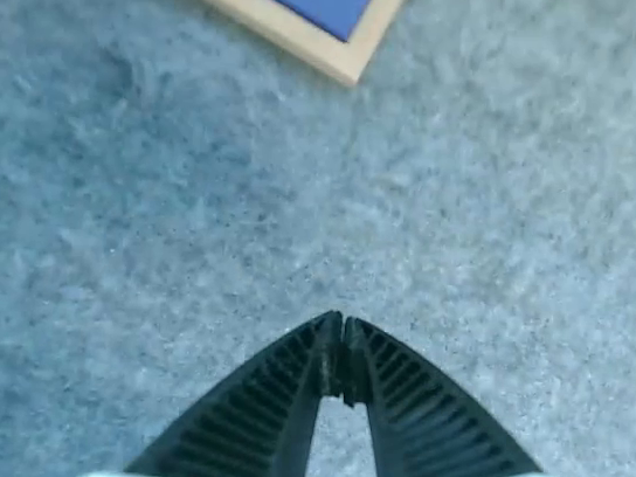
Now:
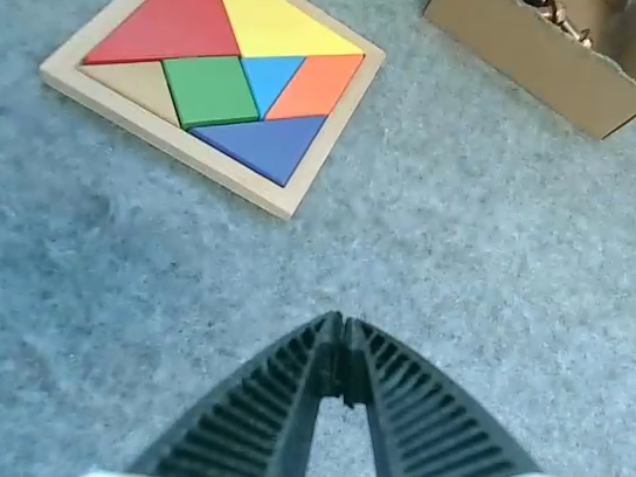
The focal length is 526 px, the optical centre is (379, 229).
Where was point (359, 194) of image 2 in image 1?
[446, 48]
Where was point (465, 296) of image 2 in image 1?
[575, 185]
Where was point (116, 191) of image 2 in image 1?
[139, 52]
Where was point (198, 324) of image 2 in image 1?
[246, 217]
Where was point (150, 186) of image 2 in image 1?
[181, 44]
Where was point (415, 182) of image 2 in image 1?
[525, 26]
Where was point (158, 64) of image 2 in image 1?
out of view
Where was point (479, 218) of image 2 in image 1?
[608, 77]
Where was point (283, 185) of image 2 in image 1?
[345, 39]
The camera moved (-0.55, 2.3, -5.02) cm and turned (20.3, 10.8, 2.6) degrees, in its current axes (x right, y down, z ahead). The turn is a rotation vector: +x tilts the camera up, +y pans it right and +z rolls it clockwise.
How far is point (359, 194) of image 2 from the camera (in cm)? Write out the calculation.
Same point in image 1: (446, 48)
Lens distortion: small
Corrected for the turn = (446, 48) rotated by (-20.3, -10.8, -2.6) degrees = (341, 241)
Disparity in y = 241 − 194 = 47 px
Pixels from centre = 241 − 229 = 12 px
Depth = (focal length × move down − pixels from centre × move ahead) ÷ disparity = (526 × 2.3 − 12 × (-5.02)) ÷ 47 = (1209.8 − (-60.24)) ÷ 47 = 1270.04 ÷ 47 = 27.0 cm
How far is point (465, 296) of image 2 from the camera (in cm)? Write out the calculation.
Same point in image 1: (575, 185)
Lens distortion: small
Corrected for the turn = (575, 185) rotated by (-20.3, -10.8, -2.6) degrees = (474, 366)
Disparity in y = 366 − 296 = 70 px
Pixels from centre = 366 − 229 = 137 px
Depth = (focal length × move down − pixels from centre × move ahead) ÷ disparity = (526 × 2.3 − 137 × (-5.02)) ÷ 70 = (1209.8 − (-687.74)) ÷ 70 = 1897.54 ÷ 70 = 27.1 cm
